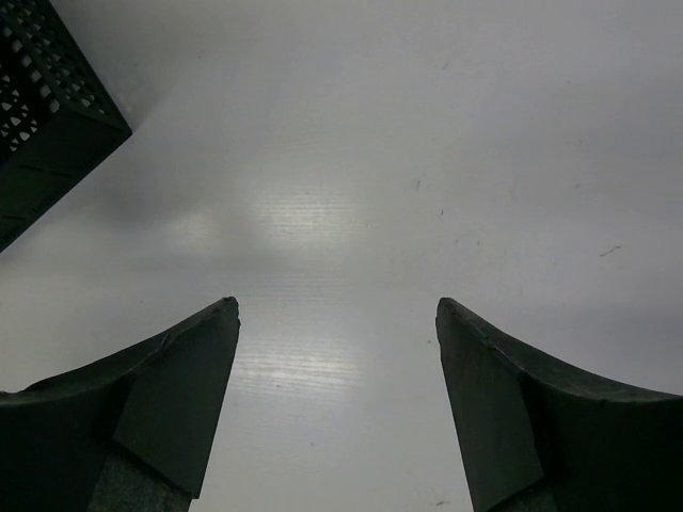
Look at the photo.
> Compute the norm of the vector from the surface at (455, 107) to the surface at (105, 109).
14.5 inches.
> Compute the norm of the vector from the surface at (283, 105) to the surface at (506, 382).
16.0 inches.
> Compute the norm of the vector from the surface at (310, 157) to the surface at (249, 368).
9.1 inches.
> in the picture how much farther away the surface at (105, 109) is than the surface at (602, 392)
15.0 inches.
